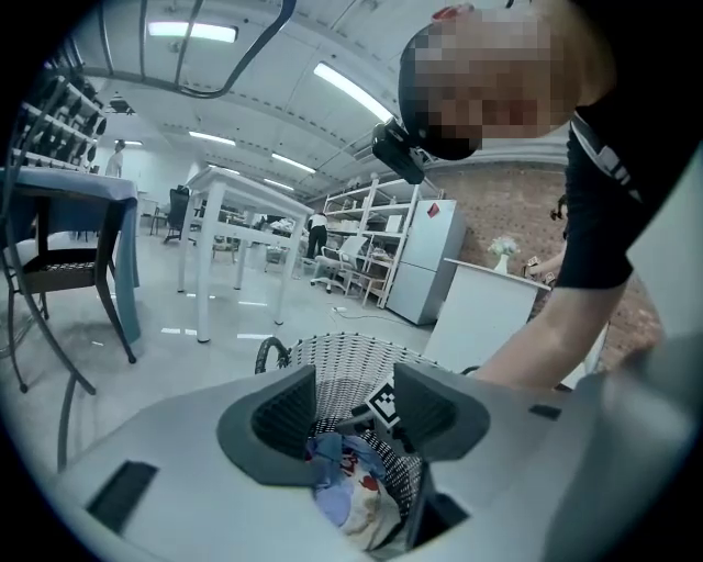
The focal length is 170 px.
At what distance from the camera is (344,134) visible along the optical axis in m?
2.700

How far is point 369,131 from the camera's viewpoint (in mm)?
2431

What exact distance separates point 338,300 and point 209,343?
59.58 inches

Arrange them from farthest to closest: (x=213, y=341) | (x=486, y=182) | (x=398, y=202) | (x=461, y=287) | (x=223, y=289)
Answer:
(x=398, y=202) > (x=486, y=182) > (x=223, y=289) > (x=461, y=287) > (x=213, y=341)

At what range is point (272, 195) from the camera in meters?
0.715

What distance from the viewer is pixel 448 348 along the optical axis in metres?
0.899

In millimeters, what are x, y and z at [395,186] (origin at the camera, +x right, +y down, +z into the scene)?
(667, -1567, 2394)

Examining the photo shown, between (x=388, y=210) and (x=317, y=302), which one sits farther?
(x=388, y=210)

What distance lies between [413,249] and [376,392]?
6.508ft

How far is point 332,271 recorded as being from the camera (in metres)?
2.499

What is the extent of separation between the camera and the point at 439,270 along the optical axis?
178.4cm

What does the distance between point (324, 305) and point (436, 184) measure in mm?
2682

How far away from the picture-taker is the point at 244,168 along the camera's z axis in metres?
4.161

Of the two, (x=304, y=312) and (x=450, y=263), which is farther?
(x=450, y=263)

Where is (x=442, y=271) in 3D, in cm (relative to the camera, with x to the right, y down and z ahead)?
(103.9, -13.6, 182.4)

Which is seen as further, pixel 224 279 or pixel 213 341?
pixel 224 279

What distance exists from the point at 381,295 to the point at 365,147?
3209mm

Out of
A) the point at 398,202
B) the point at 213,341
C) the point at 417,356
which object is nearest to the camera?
the point at 417,356

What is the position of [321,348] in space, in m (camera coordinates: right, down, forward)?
(-0.074, 0.147, 0.351)

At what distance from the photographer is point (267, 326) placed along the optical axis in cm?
100.9

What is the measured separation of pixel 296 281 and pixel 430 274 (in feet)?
5.916

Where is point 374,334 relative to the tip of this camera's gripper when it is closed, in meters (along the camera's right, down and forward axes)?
(0.161, 0.392, 1.280)

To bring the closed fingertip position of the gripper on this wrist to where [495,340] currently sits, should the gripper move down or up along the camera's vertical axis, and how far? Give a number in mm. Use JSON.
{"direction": "down", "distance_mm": 246}

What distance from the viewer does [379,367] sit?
15.96 inches

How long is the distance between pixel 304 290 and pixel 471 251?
89.57 inches

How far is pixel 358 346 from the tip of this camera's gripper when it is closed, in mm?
315

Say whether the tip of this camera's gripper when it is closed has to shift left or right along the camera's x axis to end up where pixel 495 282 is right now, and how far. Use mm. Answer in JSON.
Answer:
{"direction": "right", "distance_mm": 732}
